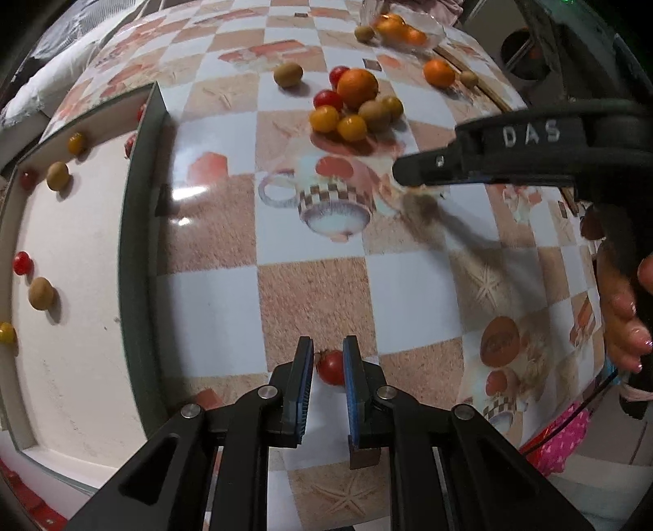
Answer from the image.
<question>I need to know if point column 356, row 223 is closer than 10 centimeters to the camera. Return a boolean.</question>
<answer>false</answer>
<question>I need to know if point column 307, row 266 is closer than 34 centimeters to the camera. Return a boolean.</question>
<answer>true</answer>
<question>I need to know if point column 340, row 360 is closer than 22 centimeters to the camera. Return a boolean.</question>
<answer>true</answer>
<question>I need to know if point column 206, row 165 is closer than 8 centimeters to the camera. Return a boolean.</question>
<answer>false</answer>
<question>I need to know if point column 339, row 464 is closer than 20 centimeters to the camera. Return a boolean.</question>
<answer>true</answer>
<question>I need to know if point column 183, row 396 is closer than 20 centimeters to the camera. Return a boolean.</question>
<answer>true</answer>
